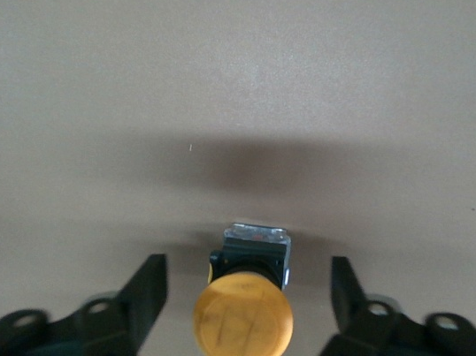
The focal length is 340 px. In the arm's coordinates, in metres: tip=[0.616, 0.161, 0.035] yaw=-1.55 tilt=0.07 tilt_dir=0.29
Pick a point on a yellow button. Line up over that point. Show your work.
Yellow button: pixel (243, 311)
Where the gripper would land: (252, 269)
Error right in the picture: about 0.000 m
Error up in the picture: about 0.000 m
Picture right, in the arm's axes = (cos(yaw), sin(yaw)) = (cos(-1.55), sin(-1.55)) = (0.021, -1.000)
Picture up, in the arm's axes = (-sin(yaw), cos(yaw)) = (1.000, 0.021)
Move = error right * picture right + error up * picture up = 0.000 * (0.021, -1.000) + 0.000 * (1.000, 0.021) = (0.000, 0.000) m
Target = tip + move = (0.616, 0.161) + (0.000, 0.000) = (0.616, 0.161) m
Distance to move = sqrt(0.000^2 + 0.000^2) = 0.000 m
Already lined up (within 0.02 m)? 0.000 < 0.02, so yes
